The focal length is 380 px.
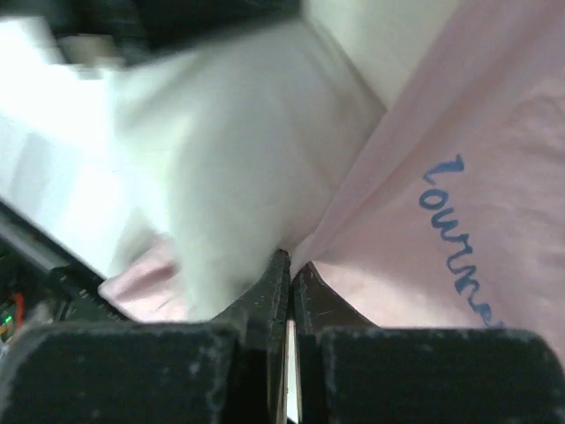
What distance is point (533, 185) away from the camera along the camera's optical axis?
0.669 ft

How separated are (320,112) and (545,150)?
13.2 centimetres

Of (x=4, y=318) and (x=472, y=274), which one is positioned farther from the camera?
(x=4, y=318)

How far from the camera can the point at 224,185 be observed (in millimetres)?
156

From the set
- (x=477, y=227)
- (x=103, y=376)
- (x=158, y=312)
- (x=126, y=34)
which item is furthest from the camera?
(x=158, y=312)

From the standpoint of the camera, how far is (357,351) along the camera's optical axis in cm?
3.2

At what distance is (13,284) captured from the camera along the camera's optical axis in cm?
43.3

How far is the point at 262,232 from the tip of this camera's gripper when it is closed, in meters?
0.02

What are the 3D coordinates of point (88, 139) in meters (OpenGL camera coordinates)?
(-0.207, 0.078, -0.408)

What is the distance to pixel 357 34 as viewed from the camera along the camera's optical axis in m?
0.17

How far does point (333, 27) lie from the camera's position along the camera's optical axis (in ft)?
0.56

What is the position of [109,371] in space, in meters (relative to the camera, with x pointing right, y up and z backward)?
(-0.014, -0.013, -0.032)

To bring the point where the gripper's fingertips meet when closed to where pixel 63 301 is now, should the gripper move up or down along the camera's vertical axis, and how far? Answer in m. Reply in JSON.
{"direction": "down", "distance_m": 0.079}

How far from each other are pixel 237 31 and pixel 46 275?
39.4 centimetres

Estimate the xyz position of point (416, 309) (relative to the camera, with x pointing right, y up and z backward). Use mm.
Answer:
(75, -55, -211)

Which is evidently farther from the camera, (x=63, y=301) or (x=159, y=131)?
(x=63, y=301)

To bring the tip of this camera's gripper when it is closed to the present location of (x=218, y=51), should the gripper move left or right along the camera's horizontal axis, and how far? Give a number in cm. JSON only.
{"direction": "left", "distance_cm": 2.9}

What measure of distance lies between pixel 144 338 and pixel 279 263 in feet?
0.29

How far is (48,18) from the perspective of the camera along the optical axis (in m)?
0.11

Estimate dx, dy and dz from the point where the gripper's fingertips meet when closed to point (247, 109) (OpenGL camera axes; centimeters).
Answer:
(-1.7, 6.0, -0.6)

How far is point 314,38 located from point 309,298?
12.3cm

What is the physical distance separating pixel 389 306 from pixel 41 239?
0.41 metres

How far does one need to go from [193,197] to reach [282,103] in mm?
53

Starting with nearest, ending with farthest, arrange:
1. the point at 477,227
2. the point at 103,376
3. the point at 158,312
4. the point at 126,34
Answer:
the point at 103,376 → the point at 126,34 → the point at 477,227 → the point at 158,312

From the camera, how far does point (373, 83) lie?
17.2 centimetres

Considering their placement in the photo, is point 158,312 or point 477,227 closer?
point 477,227

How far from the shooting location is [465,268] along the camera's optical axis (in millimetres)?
210
